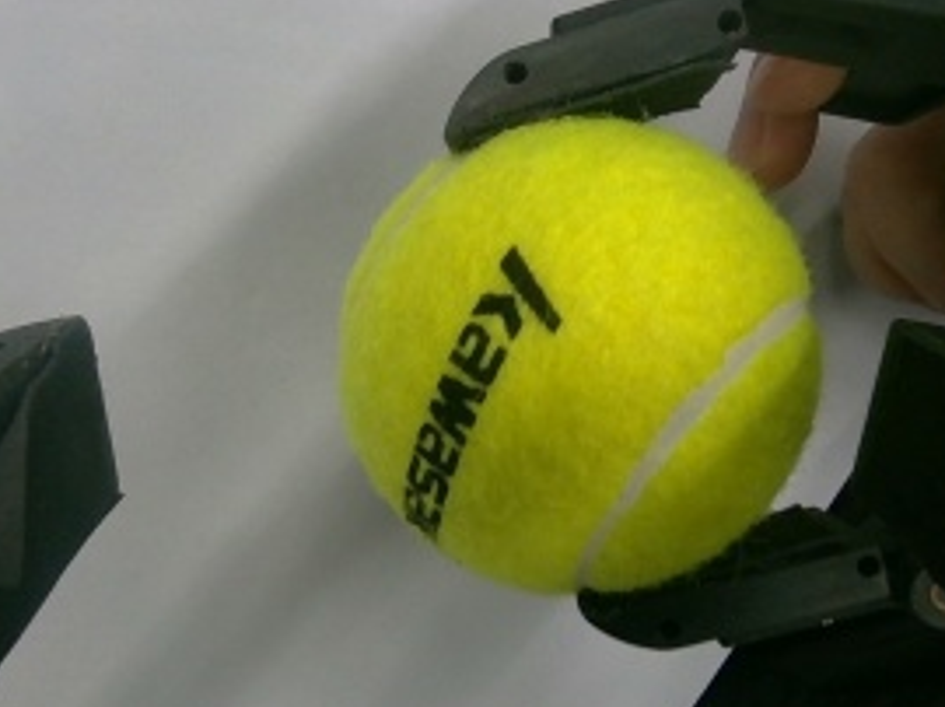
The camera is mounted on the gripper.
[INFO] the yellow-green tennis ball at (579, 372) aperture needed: 6.1 cm
